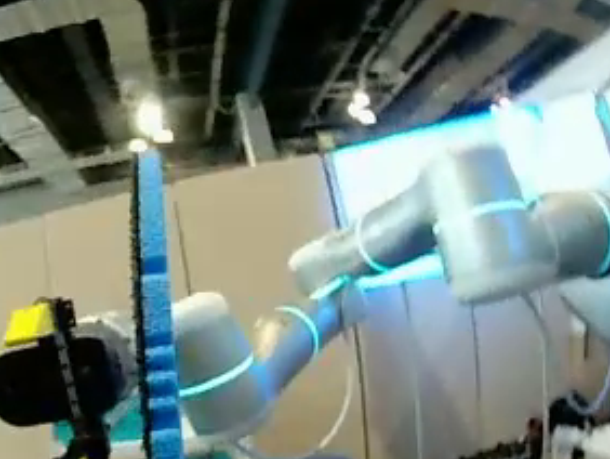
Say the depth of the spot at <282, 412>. around 2.18 m
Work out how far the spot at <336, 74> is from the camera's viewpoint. around 6.84 m
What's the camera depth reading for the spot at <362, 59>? around 6.57 m
